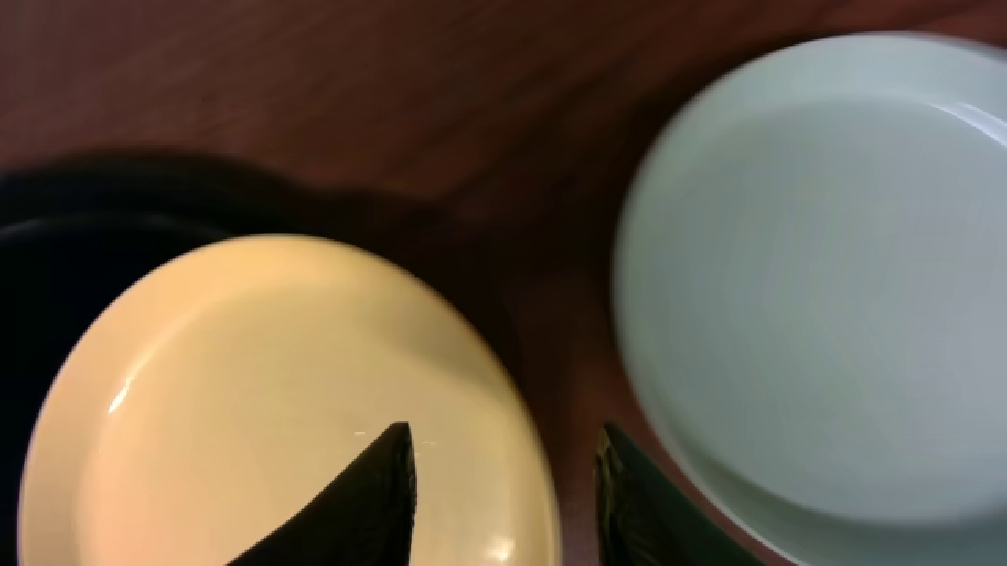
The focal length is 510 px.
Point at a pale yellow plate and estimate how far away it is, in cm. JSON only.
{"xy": [277, 346], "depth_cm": 20.1}
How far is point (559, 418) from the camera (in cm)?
19.3
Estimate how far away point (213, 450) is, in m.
0.197
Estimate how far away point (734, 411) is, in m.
0.186
